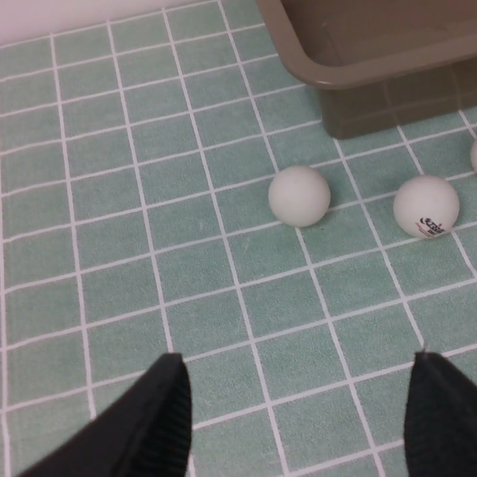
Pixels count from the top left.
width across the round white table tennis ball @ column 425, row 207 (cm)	4
